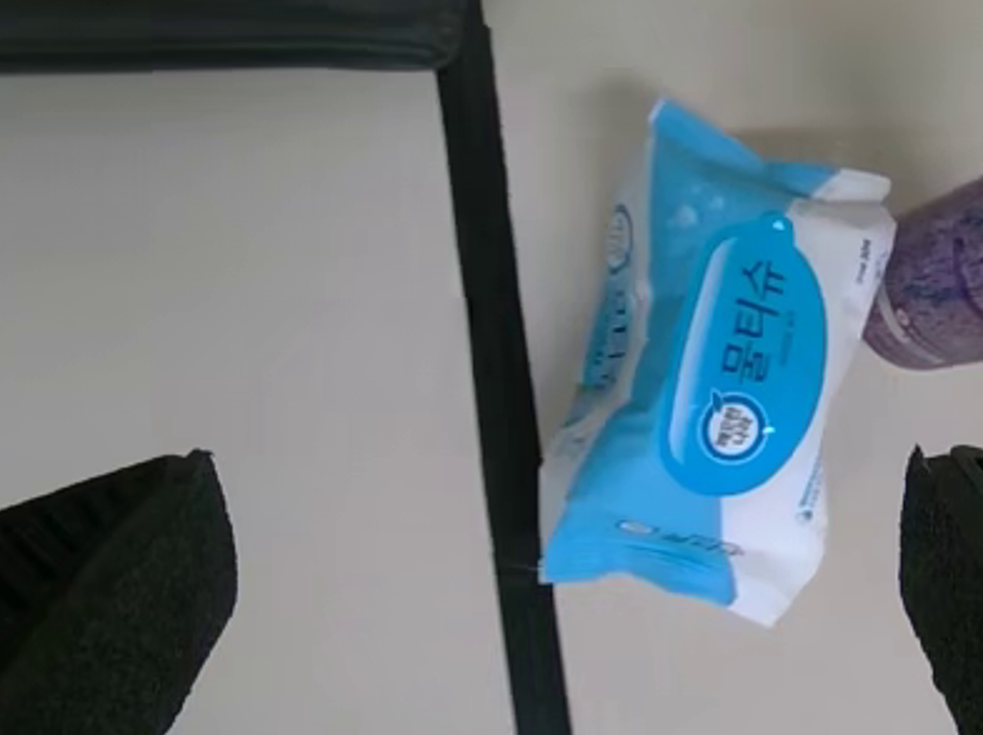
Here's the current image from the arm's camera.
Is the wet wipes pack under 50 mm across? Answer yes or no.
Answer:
no
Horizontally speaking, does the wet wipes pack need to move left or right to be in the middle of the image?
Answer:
left
